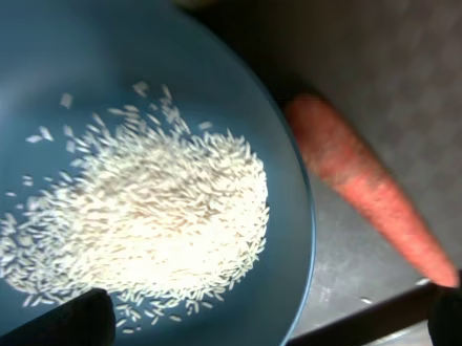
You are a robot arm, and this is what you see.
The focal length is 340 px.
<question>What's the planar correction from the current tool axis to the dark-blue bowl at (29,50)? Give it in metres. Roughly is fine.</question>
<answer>The gripper should go 0.11 metres left and 0.06 metres up.</answer>
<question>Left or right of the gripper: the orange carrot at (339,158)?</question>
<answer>I'd say right.</answer>
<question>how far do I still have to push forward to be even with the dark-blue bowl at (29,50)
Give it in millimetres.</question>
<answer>Approx. 90 millimetres.</answer>
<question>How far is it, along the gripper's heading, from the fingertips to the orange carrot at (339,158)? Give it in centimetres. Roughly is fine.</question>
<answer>Around 8 centimetres to go.</answer>
